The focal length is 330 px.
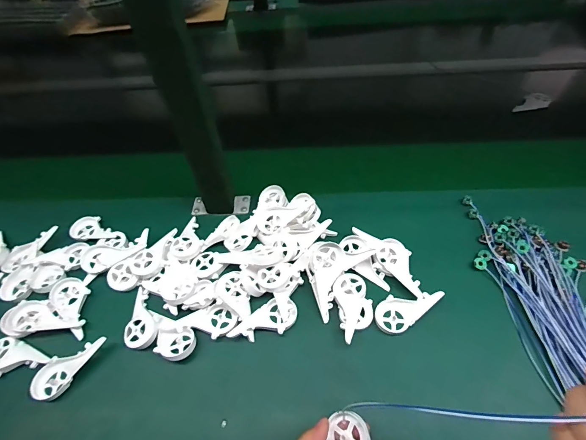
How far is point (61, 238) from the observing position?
0.542m

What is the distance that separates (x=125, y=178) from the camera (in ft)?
3.427

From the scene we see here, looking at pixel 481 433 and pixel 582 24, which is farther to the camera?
pixel 582 24

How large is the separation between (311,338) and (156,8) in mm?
421

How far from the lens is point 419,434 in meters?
0.378

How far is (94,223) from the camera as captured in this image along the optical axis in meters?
0.562

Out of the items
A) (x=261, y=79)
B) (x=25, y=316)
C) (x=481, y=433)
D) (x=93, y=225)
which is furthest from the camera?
(x=261, y=79)

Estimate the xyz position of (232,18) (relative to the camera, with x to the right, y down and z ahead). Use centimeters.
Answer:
(-22.2, -74.0, 120.5)

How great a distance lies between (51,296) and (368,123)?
1247 mm

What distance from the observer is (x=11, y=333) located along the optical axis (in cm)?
43.4

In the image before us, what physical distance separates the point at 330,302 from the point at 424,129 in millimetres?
1072

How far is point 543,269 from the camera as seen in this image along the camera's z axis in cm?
45.5

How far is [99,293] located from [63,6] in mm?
1172

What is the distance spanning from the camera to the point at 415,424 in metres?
0.382

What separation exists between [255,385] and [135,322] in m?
0.181

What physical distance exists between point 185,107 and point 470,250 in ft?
1.491

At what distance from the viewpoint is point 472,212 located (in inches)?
21.02

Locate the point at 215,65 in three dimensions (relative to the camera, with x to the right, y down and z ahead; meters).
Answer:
(-0.318, -0.633, 1.349)

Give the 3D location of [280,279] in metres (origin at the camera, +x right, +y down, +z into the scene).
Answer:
(-0.017, 0.082, 0.457)

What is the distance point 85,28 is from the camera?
111.3 centimetres

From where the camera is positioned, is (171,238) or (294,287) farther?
(171,238)

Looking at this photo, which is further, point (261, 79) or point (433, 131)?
point (433, 131)

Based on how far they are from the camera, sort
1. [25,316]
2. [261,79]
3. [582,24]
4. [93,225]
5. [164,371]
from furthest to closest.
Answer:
1. [582,24]
2. [261,79]
3. [93,225]
4. [25,316]
5. [164,371]
